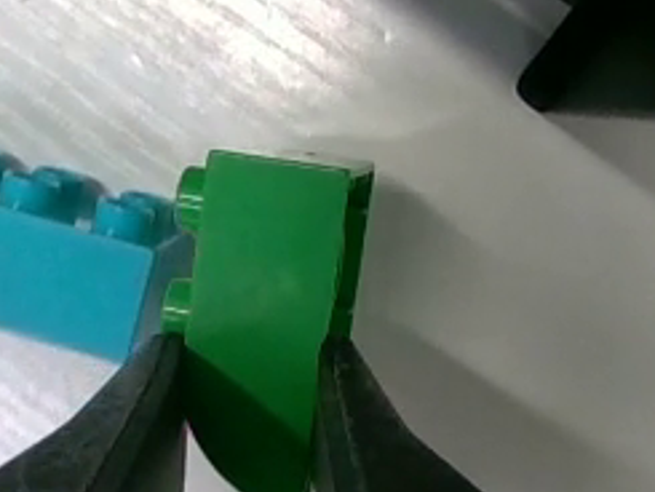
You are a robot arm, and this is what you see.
Query: width of the green lego @ (x=276, y=223)?
Result: 2.3 centimeters
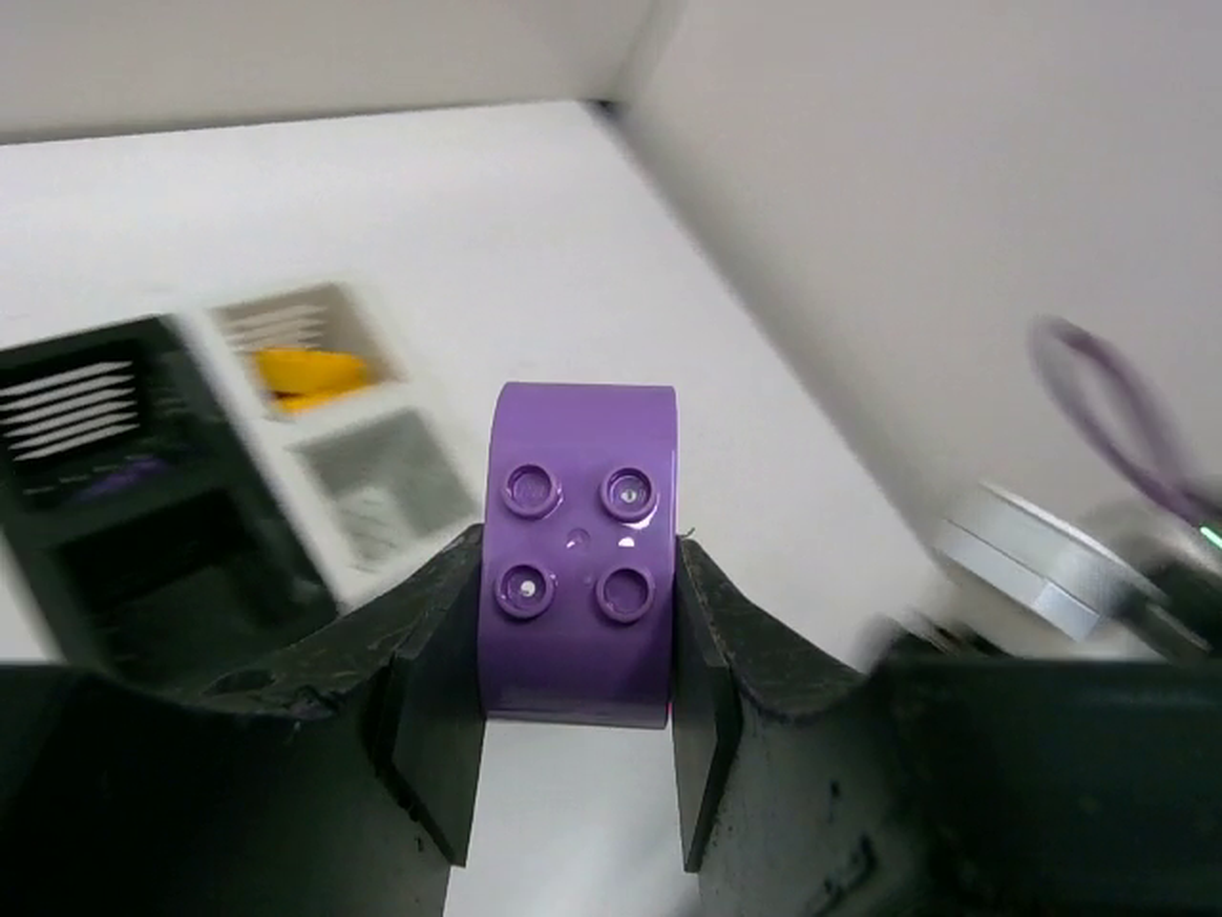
Query: width of the purple brick @ (x=579, y=516)?
(A) 13.2 centimeters (B) 3.1 centimeters (C) 8.2 centimeters (D) 5.0 centimeters
Result: B
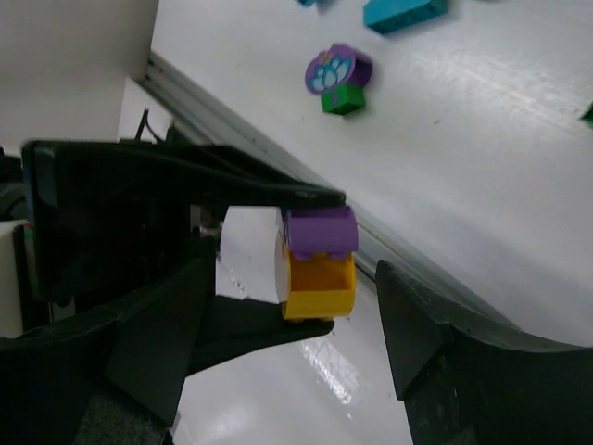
Query: width of the green brick @ (x=343, y=99)?
(A) 1.6 centimeters (B) 4.2 centimeters (C) 1.0 centimeters (D) 2.6 centimeters
Result: B
